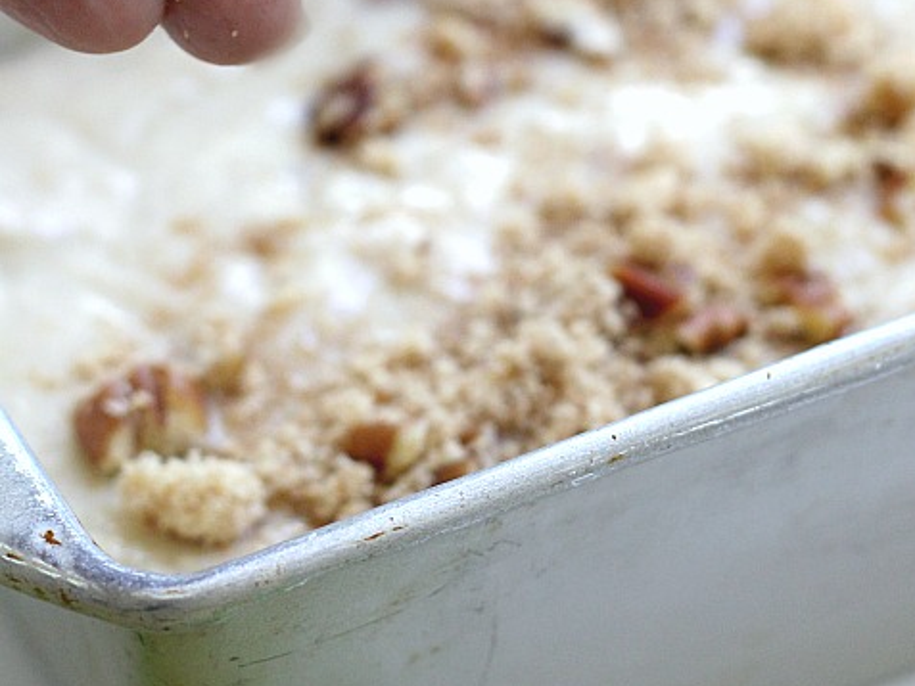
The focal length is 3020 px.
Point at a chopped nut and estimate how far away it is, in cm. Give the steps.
Position in the image: (140, 416)
Edges: (77, 437), (204, 395)
Size in the image = √((204 − 77)² + (437 − 395)²) = 134 px
Real size ≈ 1.6 cm
Depth = focal length × real size / size in the image = 3020 × 1.6 / 134 = 36.1 cm
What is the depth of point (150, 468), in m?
0.352
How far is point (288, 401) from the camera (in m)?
0.373
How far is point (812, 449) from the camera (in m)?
0.314
